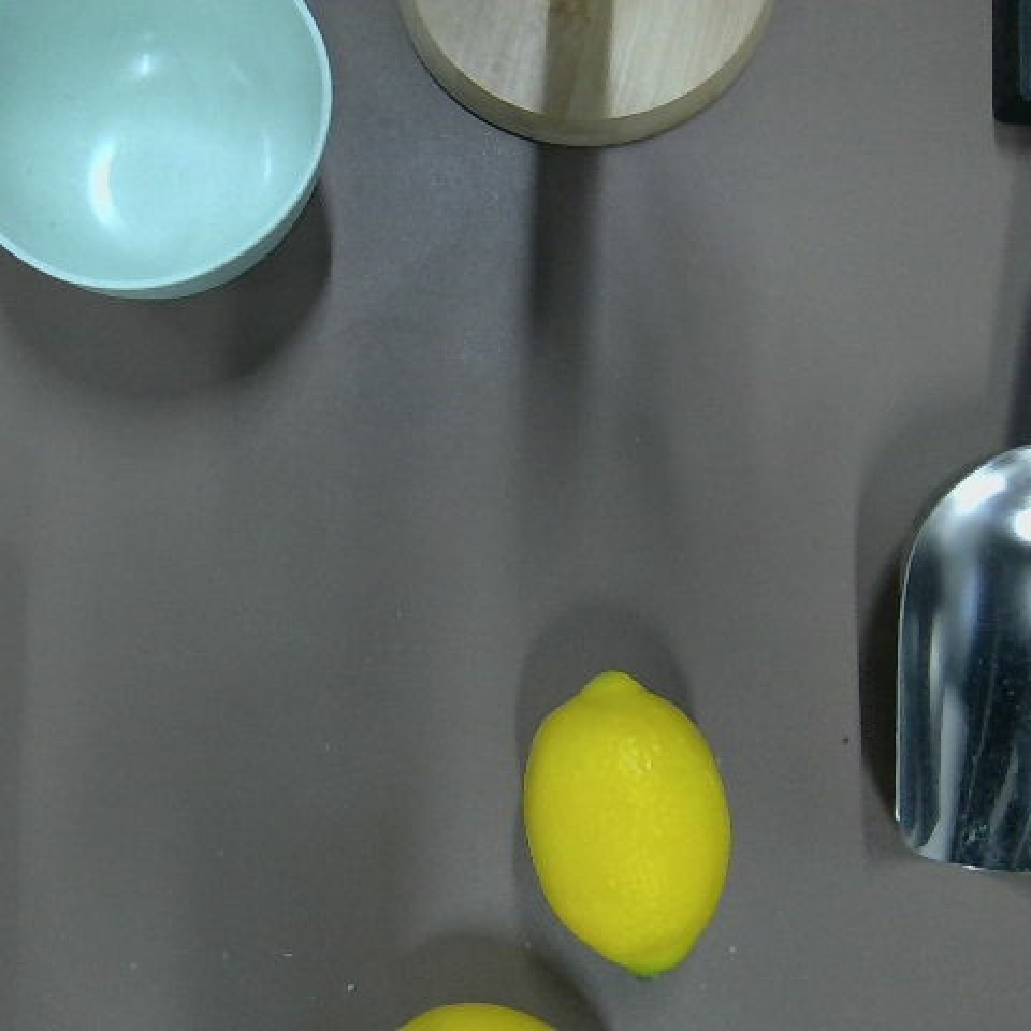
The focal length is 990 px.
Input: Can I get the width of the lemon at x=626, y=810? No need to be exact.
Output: 7 cm
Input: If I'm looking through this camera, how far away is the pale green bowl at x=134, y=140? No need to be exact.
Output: 39 cm
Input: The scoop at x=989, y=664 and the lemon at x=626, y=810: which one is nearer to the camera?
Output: The lemon
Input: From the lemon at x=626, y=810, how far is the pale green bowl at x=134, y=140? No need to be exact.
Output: 31 cm
